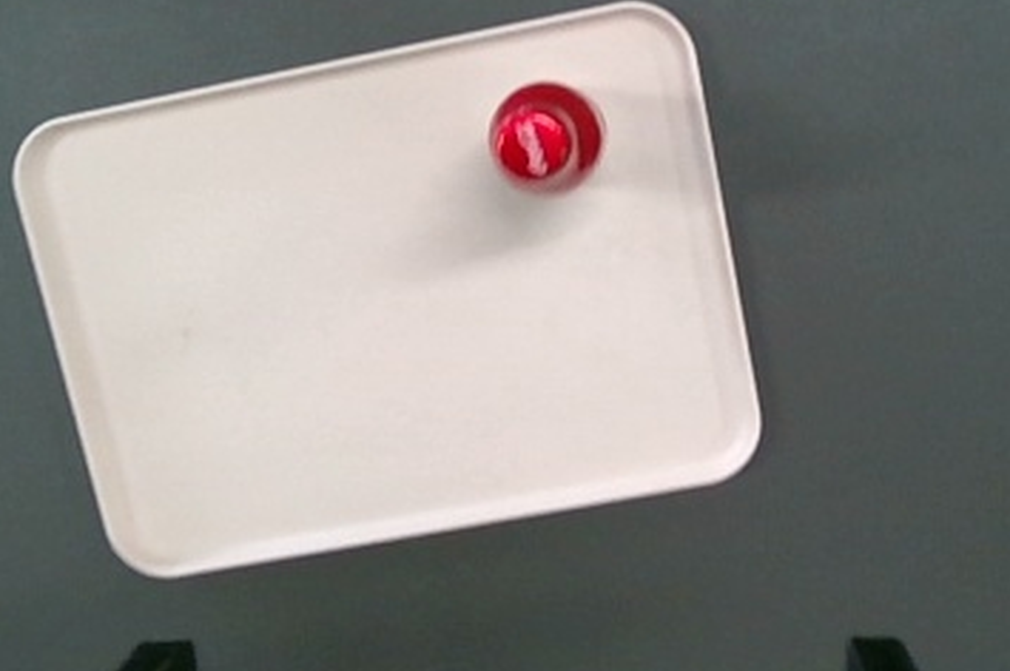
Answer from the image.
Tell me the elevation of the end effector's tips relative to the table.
~46.0 centimeters
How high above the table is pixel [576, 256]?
~0.0 centimeters
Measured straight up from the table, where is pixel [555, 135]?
~9.7 centimeters
